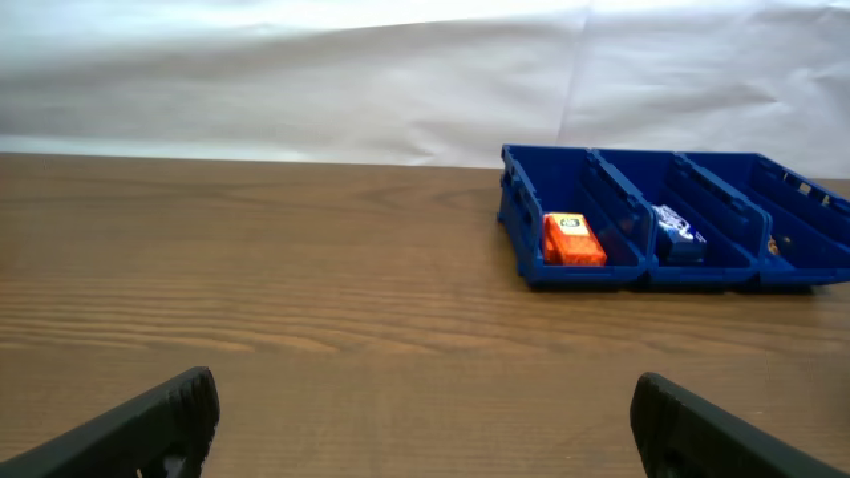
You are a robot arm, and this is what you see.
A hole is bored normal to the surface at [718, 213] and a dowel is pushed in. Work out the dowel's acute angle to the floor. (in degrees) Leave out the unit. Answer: 1
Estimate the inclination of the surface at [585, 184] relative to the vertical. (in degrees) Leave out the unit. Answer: 1
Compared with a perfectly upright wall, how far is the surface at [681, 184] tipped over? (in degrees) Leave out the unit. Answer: 1
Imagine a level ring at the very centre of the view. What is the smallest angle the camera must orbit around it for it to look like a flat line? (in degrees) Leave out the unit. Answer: 33
